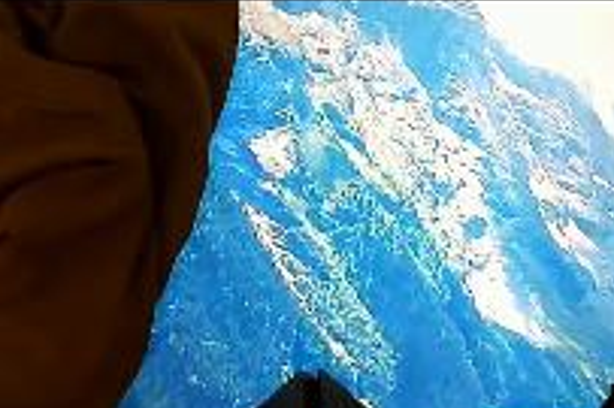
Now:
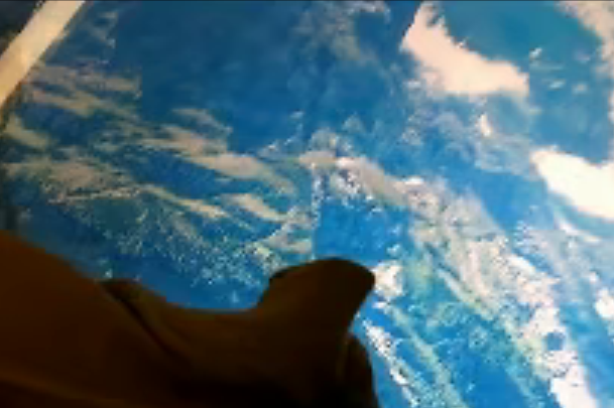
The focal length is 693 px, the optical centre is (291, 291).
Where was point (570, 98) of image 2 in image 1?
out of view
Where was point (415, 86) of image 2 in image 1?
out of view
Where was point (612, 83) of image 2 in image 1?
out of view
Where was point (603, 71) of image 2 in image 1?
out of view
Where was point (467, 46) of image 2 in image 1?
out of view
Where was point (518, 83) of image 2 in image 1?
out of view
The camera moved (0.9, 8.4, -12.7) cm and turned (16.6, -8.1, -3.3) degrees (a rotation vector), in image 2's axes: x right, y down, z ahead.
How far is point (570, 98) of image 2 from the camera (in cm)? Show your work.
Same point in image 1: out of view, so can't triangulate
Depth ≈ 67.4 cm
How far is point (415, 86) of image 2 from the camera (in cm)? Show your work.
Same point in image 1: out of view, so can't triangulate
Depth ≈ 68.5 cm
